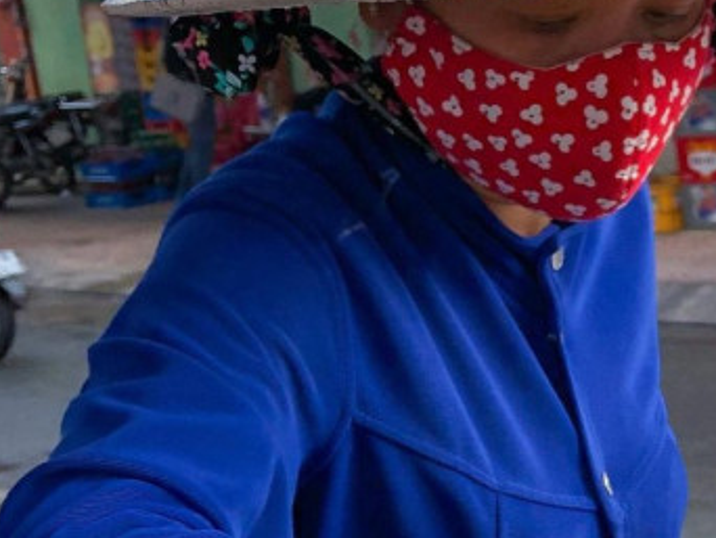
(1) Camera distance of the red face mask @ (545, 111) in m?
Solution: Maybe 1.43 meters.
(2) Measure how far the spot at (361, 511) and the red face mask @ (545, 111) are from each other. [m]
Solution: roughly 0.25 meters
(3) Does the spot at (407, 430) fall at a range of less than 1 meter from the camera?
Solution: nope
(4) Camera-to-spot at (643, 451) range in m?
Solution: The spot at (643, 451) sits about 1.62 meters away.
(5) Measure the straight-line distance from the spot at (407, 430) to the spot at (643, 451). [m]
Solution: About 0.23 meters.
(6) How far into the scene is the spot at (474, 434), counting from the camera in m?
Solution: 1.47 meters, roughly.
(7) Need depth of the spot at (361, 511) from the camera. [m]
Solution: Roughly 1.45 meters from the viewpoint.
